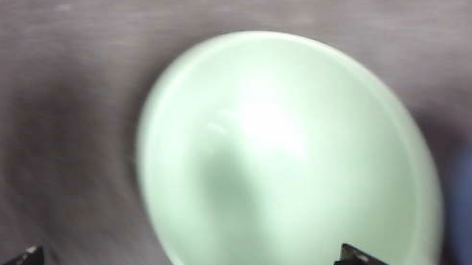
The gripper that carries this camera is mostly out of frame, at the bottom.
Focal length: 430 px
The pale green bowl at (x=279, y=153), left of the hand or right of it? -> right
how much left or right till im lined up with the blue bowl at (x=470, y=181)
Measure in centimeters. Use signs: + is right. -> 15.3
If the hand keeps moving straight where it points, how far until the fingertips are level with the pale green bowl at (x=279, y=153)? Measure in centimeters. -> 13.0
